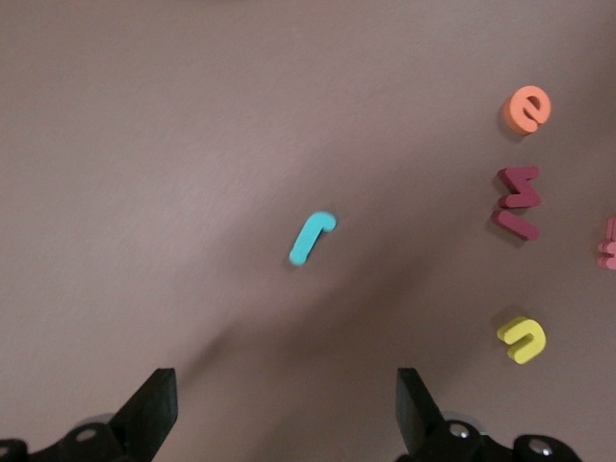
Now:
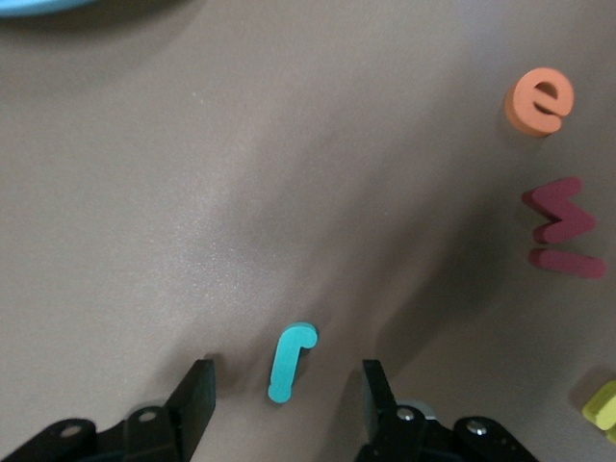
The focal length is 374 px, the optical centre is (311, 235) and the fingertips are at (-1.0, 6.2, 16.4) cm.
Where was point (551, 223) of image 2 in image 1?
[512, 194]
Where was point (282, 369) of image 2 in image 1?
[304, 241]
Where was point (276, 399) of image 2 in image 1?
[295, 260]
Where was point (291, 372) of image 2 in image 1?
[310, 244]
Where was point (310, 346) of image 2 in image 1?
[329, 229]
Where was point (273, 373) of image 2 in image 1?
[297, 242]
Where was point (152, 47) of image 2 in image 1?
out of view
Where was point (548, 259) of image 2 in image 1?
[504, 217]
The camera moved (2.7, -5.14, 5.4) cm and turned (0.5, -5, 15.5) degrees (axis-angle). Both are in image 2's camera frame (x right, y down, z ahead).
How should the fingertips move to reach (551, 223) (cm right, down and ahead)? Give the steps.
Same point in image 1: (512, 194)
Lens distortion: small
Without the rotation = (512, 194) rotated by (-0.5, 5, -15.5) degrees = (536, 136)
Parallax in y = 136 - 223 = -87 px
Pixels from centre = 136 - 235 = -99 px
Depth = (focal length * move down - pixels from centre * move ahead) / parallax = (374 * (-5.14) - (-99) * 5.4) / (-87) = (-1922.36 - (-534.6)) / (-87) = -1387.76 / (-87) = 16.0 cm
Right of the camera = (x - centre x) * depth / focal length = (551 - 311) * 16.0 / 374 = 10.3 cm
Down from the camera = (y - centre y) * depth / focal length = (223 - 235) * 16.0 / 374 = -0.5 cm
From the fingertips = (right, down, depth) - fingertips = (10.3, -0.5, 16.0) - (-1.0, 6.2, 16.4) = (11.3, -6.7, -0.4) cm
Is that point where the fingertips would close? no
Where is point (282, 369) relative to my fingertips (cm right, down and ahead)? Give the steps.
Same point in image 1: (304, 241)
Lens distortion: small
Without the rotation = (304, 241) rotated by (-0.5, 5, -15.5) degrees = (339, 242)
Parallax in y = 242 - 369 = -127 px
Pixels from centre = 242 - 235 = 7 px
Depth = (focal length * move down - pixels from centre * move ahead) / parallax = (374 * (-5.14) - 7 * 5.4) / (-127) = (-1922.36 - 37.8) / (-127) = -1960.16 / (-127) = 15.4 cm
Right of the camera = (x - centre x) * depth / focal length = (282 - 311) * 15.4 / 374 = -1.2 cm
Down from the camera = (y - centre y) * depth / focal length = (369 - 235) * 15.4 / 374 = 5.5 cm
From the fingertips = (right, down, depth) - fingertips = (-1.2, 5.5, 15.4) - (-1.0, 6.2, 16.4) = (-0.2, -0.7, -1.0) cm
Is that point where the fingertips would close? yes
